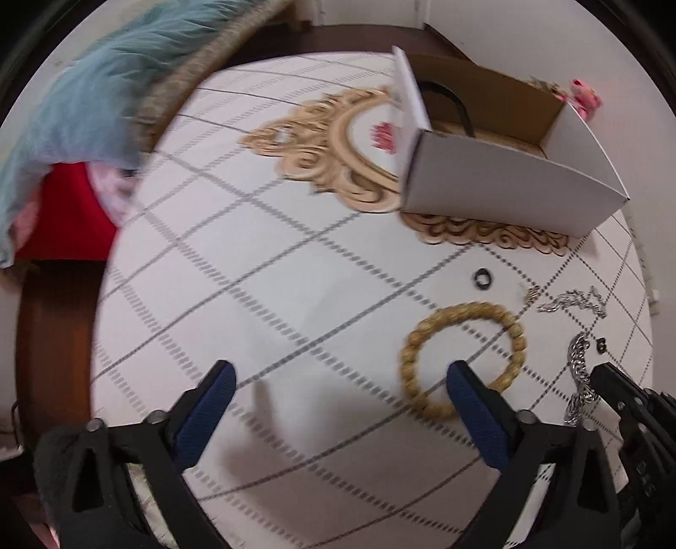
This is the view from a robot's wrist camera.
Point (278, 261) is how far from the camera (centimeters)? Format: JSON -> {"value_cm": 15.6}
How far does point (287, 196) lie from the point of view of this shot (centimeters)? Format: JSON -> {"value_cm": 17.1}
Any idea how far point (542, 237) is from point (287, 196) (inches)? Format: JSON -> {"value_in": 7.8}
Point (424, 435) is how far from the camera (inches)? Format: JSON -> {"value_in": 4.8}
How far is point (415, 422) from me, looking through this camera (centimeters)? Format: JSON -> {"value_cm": 12.4}
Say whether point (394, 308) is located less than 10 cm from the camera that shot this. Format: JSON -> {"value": false}
